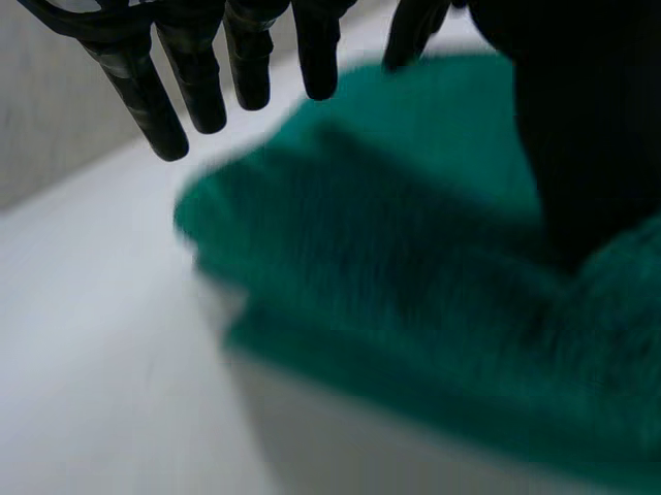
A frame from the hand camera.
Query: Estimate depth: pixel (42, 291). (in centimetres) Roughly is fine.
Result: 38 cm
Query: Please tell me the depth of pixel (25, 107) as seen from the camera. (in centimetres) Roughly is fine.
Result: 53 cm
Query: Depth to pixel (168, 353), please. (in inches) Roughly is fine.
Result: 12 in
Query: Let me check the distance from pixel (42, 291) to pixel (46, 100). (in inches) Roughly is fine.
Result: 12 in
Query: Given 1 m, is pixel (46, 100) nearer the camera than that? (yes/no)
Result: yes
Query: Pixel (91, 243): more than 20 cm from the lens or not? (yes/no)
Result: yes
